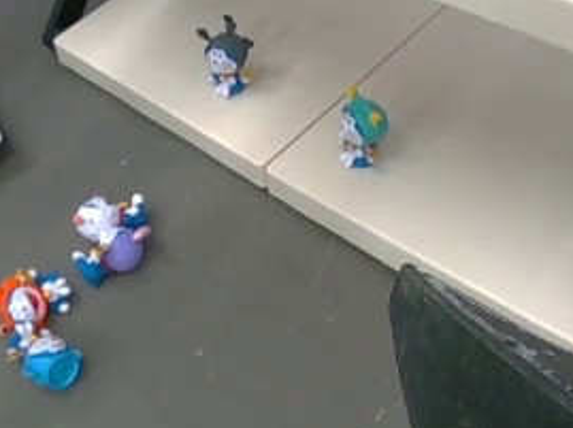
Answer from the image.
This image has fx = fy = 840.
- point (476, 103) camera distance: 22 inches
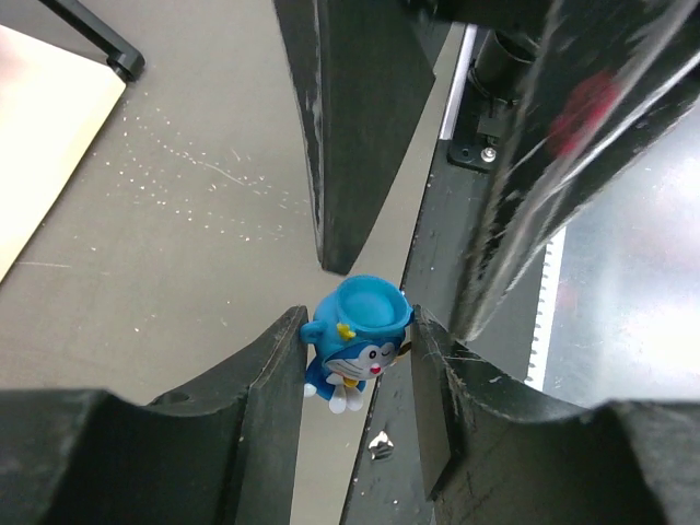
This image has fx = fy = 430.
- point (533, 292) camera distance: 14 inches
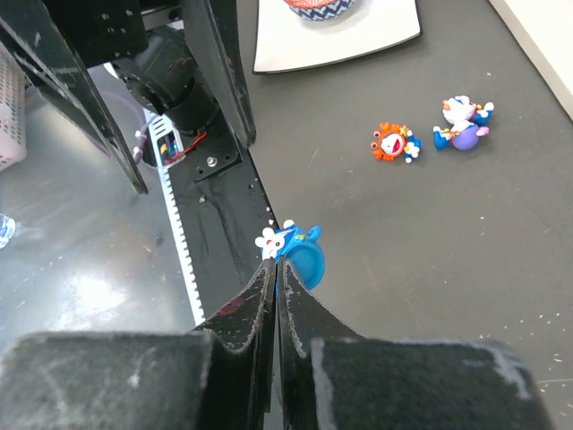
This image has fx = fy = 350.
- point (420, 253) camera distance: 14 inches
